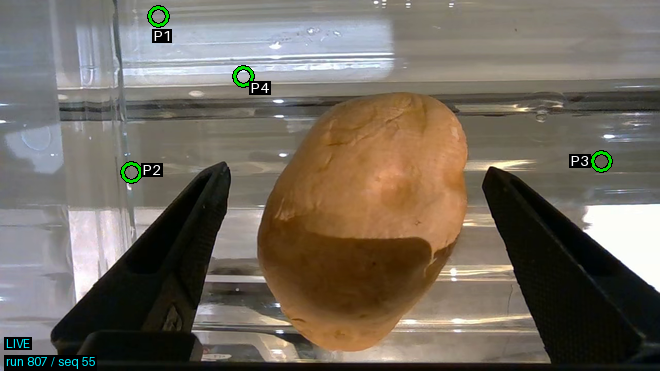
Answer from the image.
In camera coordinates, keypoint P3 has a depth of 20.2cm.
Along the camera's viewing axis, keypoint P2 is 20.6cm out.
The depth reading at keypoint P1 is 16.3cm.
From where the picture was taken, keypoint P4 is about 18.1cm away.
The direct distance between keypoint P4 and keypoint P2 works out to 9.5cm.
